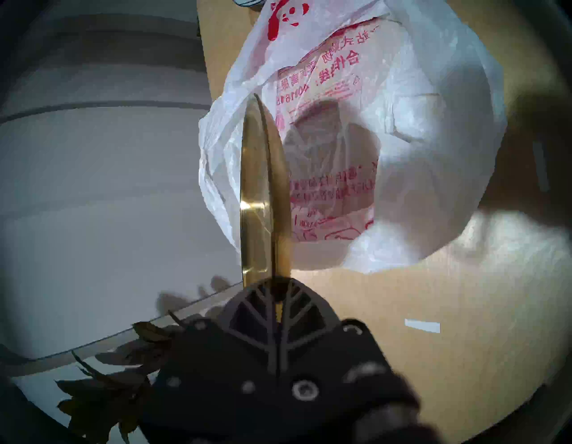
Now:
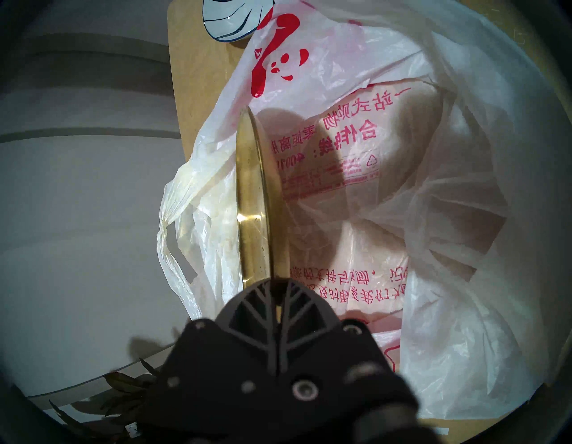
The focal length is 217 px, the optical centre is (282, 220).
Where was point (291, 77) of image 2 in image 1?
[297, 23]
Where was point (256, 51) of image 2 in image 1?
[271, 5]
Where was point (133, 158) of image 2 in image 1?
[165, 128]
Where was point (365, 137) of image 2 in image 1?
[351, 63]
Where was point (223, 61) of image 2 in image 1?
[246, 23]
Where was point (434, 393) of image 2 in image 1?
[397, 235]
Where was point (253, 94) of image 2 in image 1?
[270, 38]
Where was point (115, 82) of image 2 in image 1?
[146, 58]
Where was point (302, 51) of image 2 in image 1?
[304, 5]
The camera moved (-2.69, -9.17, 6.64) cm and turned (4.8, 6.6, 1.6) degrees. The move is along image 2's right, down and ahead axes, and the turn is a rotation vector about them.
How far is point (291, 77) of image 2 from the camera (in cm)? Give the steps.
In image 1: (297, 23)
Lens distortion: too large to triangulate
Depth by eye ≈ 19.9 cm
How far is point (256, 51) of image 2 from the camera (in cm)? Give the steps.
In image 1: (271, 5)
Lens distortion: too large to triangulate
Depth by eye ≈ 17.4 cm
